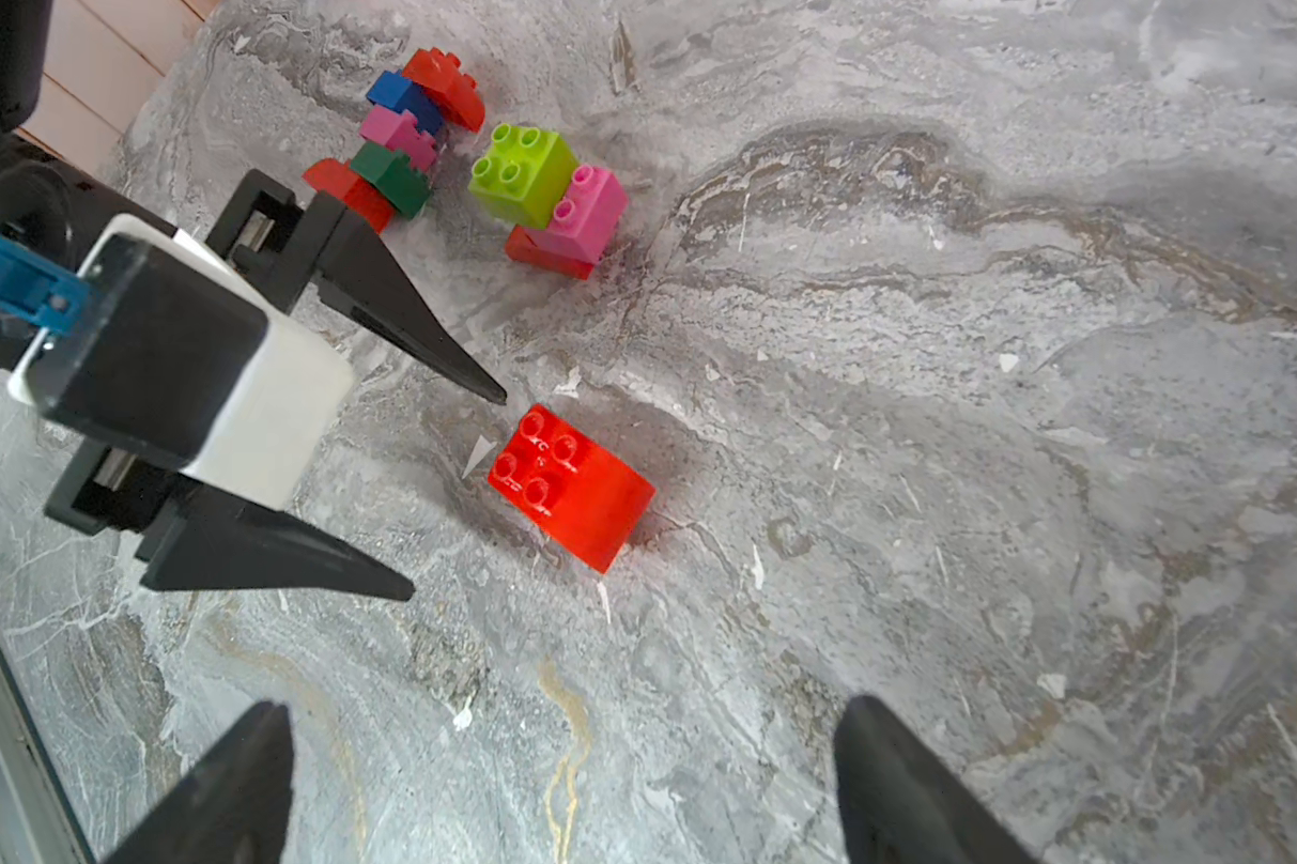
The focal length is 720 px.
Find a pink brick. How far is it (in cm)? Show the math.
Pixel: (391, 125)
Opposite edges: (368, 114), (435, 154)
Size in the image = √((435 - 368)² + (154 - 114)²) = 78 px
Actual size ≈ 4.2 cm
Distance from the camera = focal length × actual size / size in the image = 720 × 4.2 / 78 = 38.8 cm
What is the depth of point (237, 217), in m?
0.203
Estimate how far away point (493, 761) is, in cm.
25.0
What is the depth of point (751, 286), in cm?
28.4
